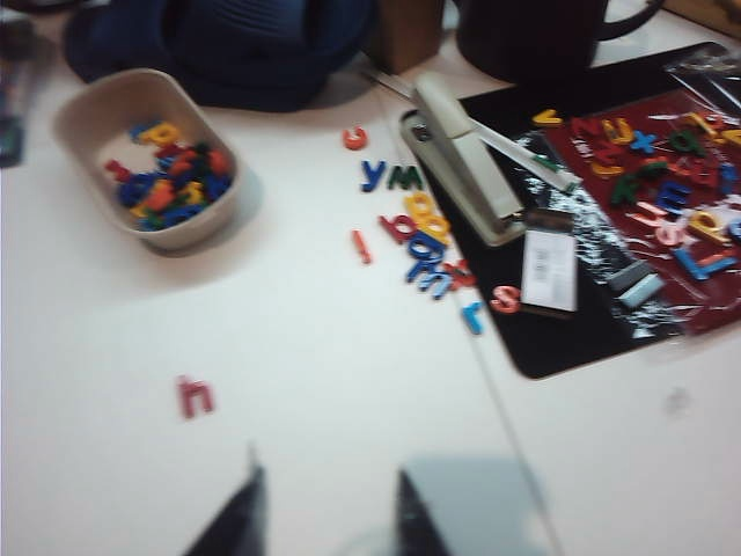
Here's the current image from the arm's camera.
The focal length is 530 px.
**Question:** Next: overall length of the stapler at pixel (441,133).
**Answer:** 15 cm.

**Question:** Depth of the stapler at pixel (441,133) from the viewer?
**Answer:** 44 cm.

